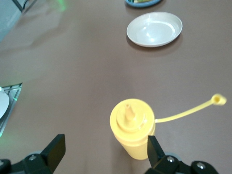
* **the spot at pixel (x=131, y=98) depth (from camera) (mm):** 393
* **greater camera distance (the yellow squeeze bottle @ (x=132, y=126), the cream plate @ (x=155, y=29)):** cream plate
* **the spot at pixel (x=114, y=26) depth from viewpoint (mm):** 619
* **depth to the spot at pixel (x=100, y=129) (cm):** 36.2
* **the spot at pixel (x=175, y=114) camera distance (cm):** 34.1
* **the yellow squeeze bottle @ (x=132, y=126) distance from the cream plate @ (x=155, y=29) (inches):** 18.5
